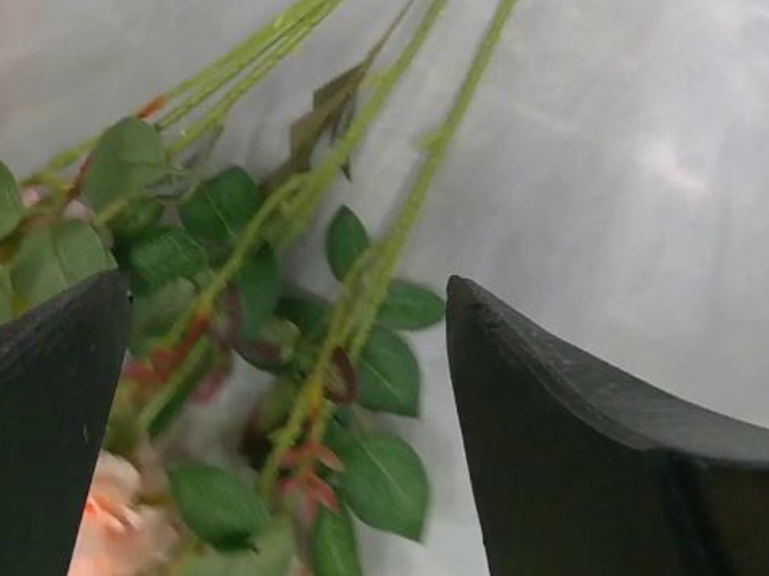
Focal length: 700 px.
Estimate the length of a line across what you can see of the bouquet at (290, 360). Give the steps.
Actual size ≈ 19.9 cm
Edges: (153, 100), (379, 528)
Size in pixels = √((379 - 153)² + (528 - 100)²) = 484 px
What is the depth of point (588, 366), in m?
0.095
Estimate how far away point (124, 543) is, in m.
0.235
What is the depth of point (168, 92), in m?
0.305
